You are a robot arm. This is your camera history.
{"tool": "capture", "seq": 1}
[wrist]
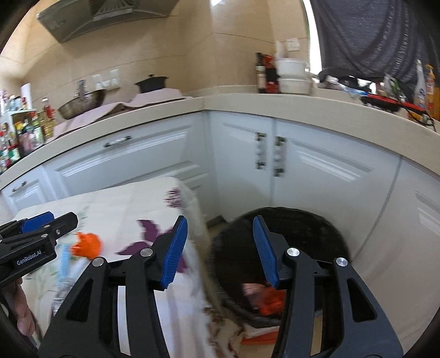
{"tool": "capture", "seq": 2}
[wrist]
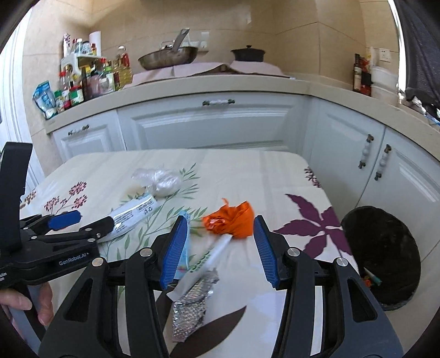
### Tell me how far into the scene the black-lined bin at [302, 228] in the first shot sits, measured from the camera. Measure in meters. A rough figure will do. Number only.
0.36

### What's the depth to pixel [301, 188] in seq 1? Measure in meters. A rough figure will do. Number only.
0.43

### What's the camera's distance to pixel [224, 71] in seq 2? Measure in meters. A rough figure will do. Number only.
0.58

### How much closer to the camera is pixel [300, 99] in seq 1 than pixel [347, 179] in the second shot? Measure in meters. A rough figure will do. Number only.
0.19

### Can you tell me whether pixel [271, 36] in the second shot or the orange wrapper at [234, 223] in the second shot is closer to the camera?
orange wrapper at [234, 223] in the second shot

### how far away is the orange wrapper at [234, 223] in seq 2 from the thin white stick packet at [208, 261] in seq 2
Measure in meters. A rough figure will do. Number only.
0.05

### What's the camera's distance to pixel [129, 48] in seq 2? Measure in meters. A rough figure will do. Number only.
0.76

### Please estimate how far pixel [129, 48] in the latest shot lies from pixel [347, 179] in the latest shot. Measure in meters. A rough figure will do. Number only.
1.42

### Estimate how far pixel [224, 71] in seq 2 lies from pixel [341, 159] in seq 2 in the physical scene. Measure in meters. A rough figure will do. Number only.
0.57

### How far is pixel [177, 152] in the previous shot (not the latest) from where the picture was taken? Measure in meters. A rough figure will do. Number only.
0.75

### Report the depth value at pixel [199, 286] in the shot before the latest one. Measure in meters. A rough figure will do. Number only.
0.20

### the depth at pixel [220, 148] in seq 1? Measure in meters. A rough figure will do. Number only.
0.76

